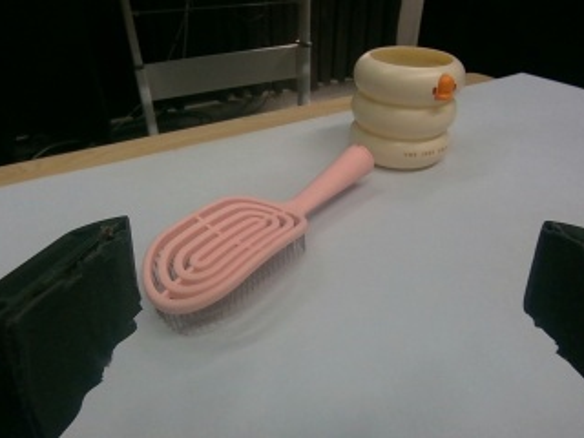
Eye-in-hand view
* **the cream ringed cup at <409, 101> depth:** 35 cm
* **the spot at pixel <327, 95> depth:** 235 cm
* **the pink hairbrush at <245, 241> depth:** 25 cm
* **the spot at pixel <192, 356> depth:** 22 cm
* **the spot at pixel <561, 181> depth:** 38 cm
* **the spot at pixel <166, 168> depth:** 40 cm
